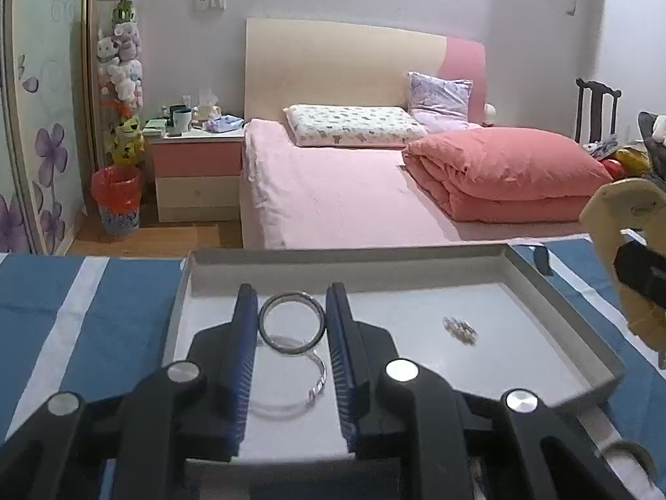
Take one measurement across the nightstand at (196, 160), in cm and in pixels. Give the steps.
Physical span ≈ 47.9 cm
Endpoints: (195, 128), (198, 221)
Span in pixels = √((198 − 195)² + (221 − 128)²) = 93 px
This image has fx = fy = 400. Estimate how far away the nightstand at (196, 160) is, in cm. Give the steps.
Depth = focal length × physical span ÷ span in pixels = 400 × 47.9 ÷ 93 = 206.0 cm
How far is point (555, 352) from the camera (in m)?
0.27
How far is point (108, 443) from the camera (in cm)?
5.8
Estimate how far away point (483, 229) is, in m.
1.18
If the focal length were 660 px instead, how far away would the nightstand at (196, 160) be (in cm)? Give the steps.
Depth = focal length × physical span ÷ span in pixels = 660 × 47.9 ÷ 93 = 339.9 cm
